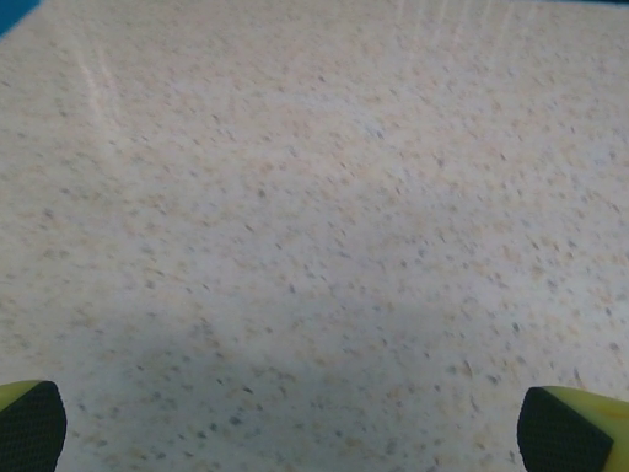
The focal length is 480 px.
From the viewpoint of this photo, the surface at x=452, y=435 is 16.7 centimeters away.
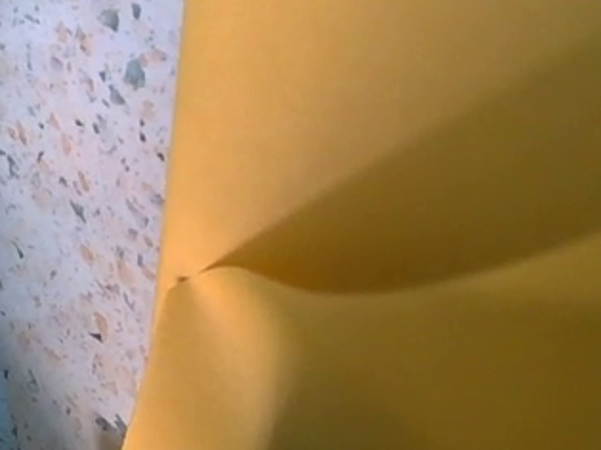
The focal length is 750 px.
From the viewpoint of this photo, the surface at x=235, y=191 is 8.0 centimeters away.
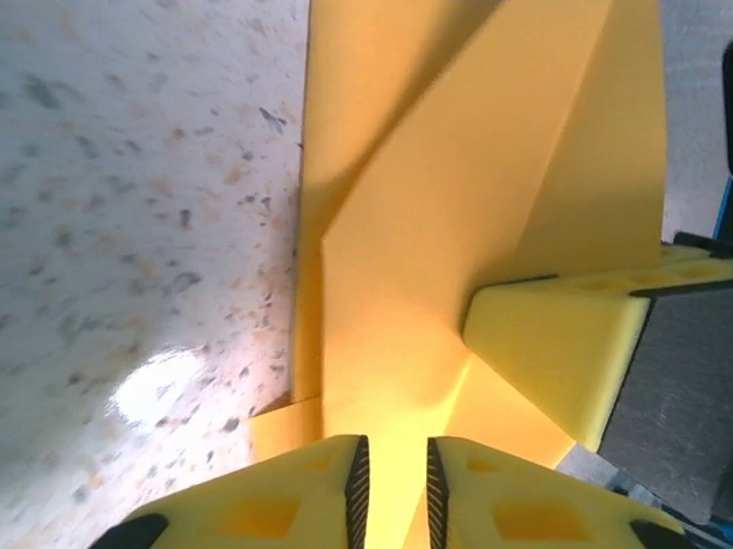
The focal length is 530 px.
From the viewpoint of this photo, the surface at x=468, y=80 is 11.6 centimeters away.
